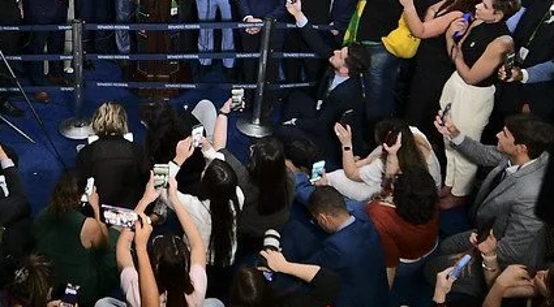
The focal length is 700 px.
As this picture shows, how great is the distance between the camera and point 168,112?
12.2ft

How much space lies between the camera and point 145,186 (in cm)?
370

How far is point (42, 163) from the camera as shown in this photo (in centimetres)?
504

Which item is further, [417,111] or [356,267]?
[417,111]

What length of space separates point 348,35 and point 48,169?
2430mm

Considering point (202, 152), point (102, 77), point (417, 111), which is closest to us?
point (202, 152)

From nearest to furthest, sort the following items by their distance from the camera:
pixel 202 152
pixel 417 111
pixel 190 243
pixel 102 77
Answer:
pixel 190 243 → pixel 202 152 → pixel 417 111 → pixel 102 77

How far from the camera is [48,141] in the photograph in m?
5.27

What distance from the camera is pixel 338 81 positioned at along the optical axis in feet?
16.2

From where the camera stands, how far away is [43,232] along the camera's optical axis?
10.4 feet

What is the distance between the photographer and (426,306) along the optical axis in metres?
4.22

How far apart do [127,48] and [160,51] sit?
68 centimetres

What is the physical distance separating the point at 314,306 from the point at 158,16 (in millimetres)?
3398

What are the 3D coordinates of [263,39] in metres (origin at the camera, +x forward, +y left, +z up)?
(5.19, 0.10, 0.85)

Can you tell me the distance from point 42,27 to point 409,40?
2.60 metres

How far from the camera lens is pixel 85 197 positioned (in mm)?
3401

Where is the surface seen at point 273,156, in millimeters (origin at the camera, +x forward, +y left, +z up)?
(3376, 28, -12)

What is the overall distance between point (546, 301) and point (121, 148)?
205cm

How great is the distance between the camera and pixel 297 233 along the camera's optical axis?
3.43 meters

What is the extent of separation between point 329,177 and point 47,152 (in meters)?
2.29

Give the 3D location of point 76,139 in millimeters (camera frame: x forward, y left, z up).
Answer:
(5323, 1575, 101)

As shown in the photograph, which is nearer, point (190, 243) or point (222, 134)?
point (190, 243)

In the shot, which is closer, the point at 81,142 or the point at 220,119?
the point at 220,119
